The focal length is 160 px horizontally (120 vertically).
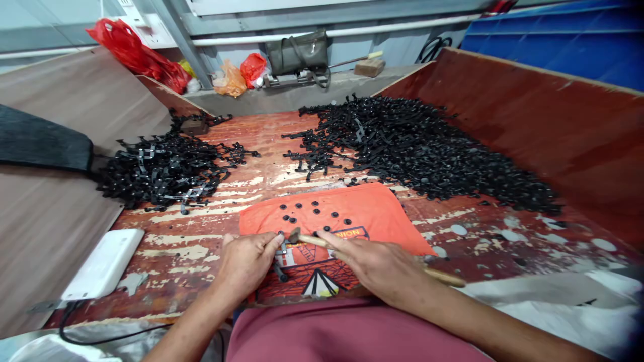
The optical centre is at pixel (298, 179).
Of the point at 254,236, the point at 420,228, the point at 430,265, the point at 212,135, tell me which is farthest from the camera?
the point at 212,135

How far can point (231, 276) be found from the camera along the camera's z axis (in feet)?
0.685

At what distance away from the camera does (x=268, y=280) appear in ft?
0.887

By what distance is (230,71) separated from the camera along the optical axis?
20.83 inches

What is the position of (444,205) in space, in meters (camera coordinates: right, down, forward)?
(0.337, 0.080, 0.362)

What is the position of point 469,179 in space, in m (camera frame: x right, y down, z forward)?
(0.423, -0.003, 0.389)

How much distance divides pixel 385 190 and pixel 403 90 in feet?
2.068

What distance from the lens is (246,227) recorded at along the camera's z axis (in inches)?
13.32

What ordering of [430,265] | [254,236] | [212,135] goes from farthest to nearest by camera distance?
[212,135] > [430,265] > [254,236]

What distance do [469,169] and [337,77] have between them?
62.3 centimetres

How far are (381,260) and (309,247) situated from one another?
0.444 feet

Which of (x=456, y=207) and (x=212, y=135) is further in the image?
(x=212, y=135)

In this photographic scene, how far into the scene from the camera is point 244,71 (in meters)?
0.550

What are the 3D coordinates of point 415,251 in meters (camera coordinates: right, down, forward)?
(0.210, 0.172, 0.281)

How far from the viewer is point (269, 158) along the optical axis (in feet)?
1.639

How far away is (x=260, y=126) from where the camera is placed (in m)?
0.628

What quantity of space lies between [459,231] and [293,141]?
1.711ft

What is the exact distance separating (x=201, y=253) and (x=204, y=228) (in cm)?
6.6

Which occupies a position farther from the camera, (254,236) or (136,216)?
(136,216)

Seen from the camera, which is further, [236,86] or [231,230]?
[236,86]

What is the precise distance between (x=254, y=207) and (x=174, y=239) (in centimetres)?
20.0

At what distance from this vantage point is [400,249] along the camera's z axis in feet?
0.740

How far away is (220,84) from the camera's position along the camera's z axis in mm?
571
